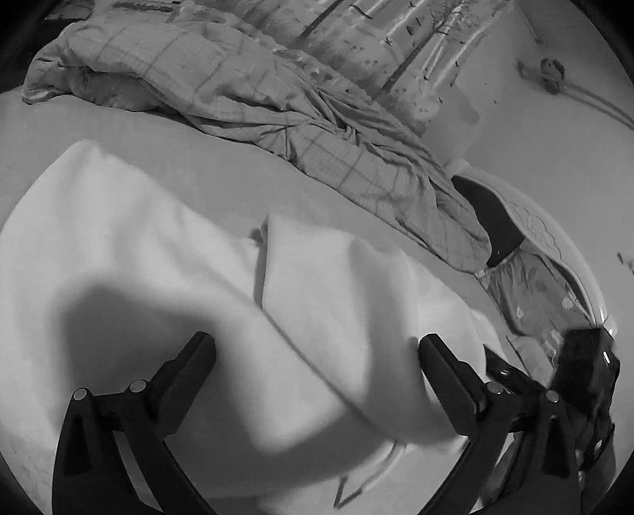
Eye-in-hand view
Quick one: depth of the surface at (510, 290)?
approx. 77.5 cm

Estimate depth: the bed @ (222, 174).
approx. 29.2 cm

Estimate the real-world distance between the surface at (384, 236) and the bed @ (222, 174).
approx. 35.2 cm

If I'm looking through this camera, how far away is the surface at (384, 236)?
approx. 50.7 cm

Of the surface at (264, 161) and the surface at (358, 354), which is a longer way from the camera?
the surface at (264, 161)

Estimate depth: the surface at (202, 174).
approx. 26.3 cm

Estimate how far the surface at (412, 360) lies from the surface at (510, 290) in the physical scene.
approx. 101.4 cm

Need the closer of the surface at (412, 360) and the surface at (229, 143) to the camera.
the surface at (412, 360)

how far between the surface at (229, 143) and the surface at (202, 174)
approx. 18.5 cm

